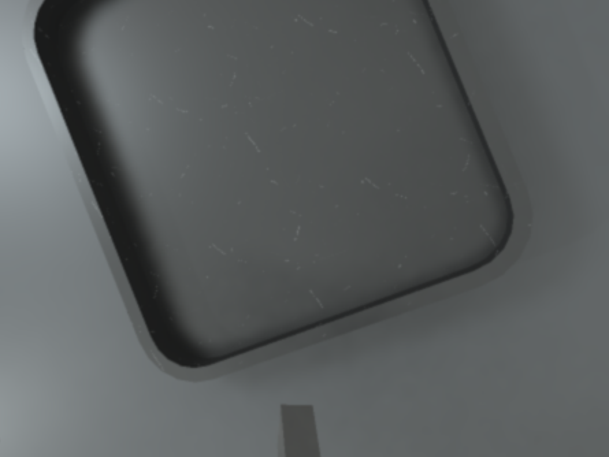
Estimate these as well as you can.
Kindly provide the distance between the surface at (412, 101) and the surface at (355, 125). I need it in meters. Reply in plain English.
roughly 0.019 metres

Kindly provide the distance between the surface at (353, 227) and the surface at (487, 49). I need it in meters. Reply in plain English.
roughly 0.067 metres

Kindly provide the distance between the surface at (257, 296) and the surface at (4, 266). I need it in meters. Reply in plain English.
roughly 0.108 metres

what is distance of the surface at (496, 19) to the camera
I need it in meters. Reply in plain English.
The camera is 0.197 metres from the surface at (496, 19).

